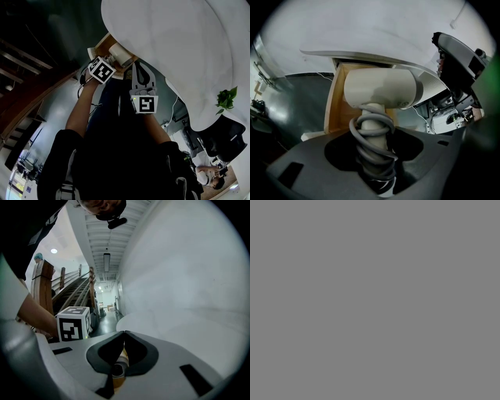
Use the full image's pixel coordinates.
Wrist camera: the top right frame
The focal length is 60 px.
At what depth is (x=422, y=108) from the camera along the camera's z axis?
107.7 centimetres

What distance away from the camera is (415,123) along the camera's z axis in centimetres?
90.9

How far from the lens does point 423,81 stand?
0.509 m

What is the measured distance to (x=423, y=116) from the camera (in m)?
0.994

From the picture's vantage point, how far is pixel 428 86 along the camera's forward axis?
0.473 metres

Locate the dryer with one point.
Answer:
(383,88)

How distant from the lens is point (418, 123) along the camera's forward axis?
3.001 feet
